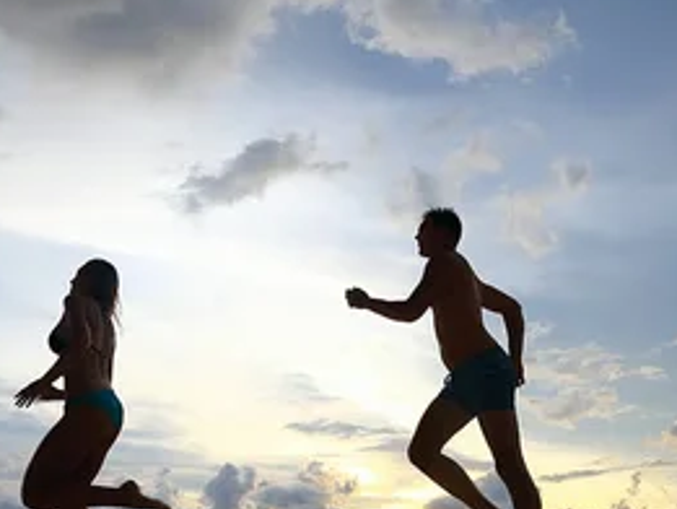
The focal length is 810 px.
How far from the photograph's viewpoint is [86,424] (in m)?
6.39

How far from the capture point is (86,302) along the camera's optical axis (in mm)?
6631

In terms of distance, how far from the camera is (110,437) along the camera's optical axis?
21.4ft

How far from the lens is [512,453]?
18.4 ft

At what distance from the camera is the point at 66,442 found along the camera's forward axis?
6340 mm

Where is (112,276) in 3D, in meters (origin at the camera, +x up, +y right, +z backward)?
(-0.22, -1.89, -6.98)

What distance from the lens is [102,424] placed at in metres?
6.45

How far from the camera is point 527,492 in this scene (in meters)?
5.52

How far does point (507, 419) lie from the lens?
18.7ft

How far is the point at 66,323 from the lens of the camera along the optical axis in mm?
6490
